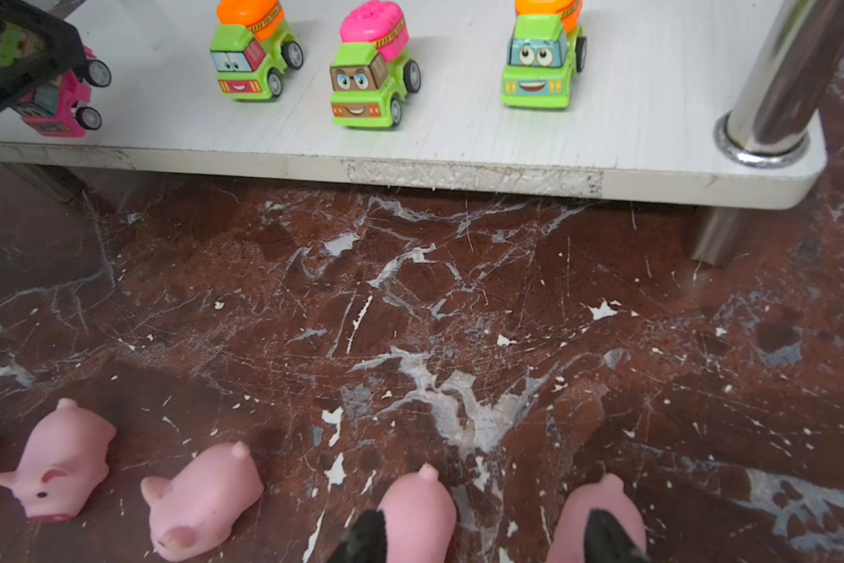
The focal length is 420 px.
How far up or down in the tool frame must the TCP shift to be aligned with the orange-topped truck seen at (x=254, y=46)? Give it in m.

Up by 0.095 m.

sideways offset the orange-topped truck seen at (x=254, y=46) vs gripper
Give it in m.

Left by 0.109 m.

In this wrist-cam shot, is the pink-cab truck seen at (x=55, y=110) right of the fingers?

No.

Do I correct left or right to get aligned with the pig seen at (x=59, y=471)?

Left.

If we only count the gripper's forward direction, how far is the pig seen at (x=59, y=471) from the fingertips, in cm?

7.2 cm.

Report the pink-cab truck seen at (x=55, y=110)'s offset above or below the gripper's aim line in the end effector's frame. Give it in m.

Up by 0.068 m.

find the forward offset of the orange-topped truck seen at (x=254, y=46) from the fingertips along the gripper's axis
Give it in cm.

17.7 cm.

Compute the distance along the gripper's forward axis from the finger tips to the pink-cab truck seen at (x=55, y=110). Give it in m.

0.168 m.

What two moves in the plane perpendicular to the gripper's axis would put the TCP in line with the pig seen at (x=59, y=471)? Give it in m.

Left by 0.185 m, then down by 0.063 m.

